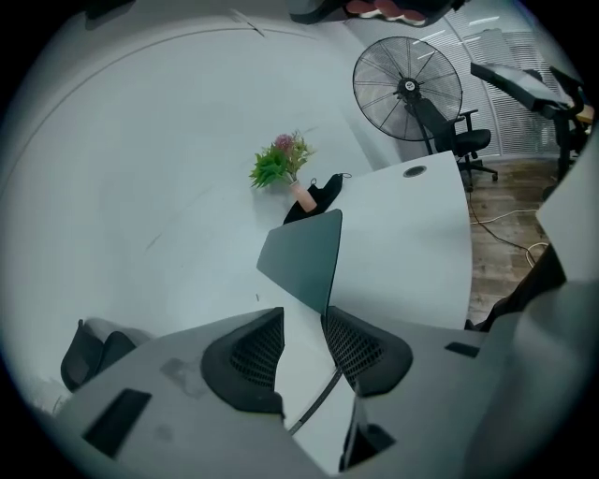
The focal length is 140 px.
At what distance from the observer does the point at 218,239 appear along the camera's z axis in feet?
1.53

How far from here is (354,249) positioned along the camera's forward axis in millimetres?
244

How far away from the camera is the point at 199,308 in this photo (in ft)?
1.38

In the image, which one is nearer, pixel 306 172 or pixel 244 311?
pixel 244 311

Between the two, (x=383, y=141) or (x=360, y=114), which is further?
(x=383, y=141)

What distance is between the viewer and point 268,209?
57.0cm

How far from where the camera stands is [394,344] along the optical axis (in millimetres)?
45

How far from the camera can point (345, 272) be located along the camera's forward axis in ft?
0.71

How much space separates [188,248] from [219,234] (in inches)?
4.70

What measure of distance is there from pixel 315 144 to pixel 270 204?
1.507 feet

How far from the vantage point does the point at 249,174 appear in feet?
1.70

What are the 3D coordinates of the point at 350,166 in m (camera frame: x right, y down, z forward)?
(0.329, -0.490, 0.867)

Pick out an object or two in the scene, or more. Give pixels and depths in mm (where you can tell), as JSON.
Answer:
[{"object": "floor fan", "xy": [407, 89]}, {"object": "black cloth", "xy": [317, 197]}, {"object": "potted plant", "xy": [285, 164], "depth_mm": 476}, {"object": "teal cover", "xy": [304, 257]}]

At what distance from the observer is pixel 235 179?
1.609ft

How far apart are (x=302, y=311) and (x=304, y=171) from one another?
644 mm

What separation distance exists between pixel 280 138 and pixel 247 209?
0.939ft

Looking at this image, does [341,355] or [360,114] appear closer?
[341,355]

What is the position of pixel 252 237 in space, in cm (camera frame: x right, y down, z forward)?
(-19.4, -0.8, 53.5)
